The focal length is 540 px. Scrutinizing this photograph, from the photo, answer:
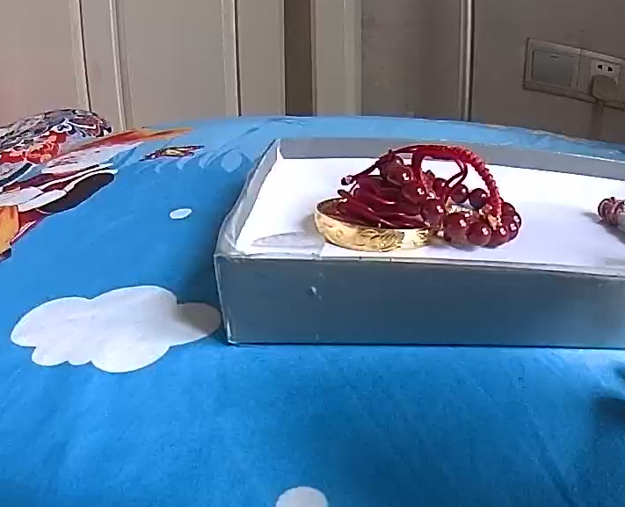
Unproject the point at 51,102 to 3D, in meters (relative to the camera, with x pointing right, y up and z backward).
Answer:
(-0.526, 0.338, -1.003)

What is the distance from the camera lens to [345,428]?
5.64 inches

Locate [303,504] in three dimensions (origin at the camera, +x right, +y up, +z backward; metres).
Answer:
(-0.002, -0.059, -0.119)

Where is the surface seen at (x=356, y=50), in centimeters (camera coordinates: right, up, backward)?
(6.6, 32.7, -82.1)

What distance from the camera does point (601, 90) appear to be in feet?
2.522

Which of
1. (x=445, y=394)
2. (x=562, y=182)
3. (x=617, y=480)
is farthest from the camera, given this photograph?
(x=562, y=182)

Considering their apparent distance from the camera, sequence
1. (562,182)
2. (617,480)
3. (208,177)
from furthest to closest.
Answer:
(208,177)
(562,182)
(617,480)

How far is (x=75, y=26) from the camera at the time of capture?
92.5 cm

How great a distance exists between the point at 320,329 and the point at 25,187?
30.9 cm

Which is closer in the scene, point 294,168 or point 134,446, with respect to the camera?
point 134,446

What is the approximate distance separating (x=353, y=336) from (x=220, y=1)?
0.828m

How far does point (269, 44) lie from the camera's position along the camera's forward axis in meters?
0.854

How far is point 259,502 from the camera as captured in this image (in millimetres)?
120

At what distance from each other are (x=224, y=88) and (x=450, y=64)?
1.226 feet

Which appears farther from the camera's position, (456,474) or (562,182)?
(562,182)

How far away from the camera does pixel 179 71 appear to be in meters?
0.913

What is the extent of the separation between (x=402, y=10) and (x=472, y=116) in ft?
0.682

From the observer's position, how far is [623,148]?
1.682 feet

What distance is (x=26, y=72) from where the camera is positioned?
3.247 ft

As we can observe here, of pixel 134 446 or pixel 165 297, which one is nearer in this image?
pixel 134 446

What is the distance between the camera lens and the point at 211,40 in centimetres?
87.6

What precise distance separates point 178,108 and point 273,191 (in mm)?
736
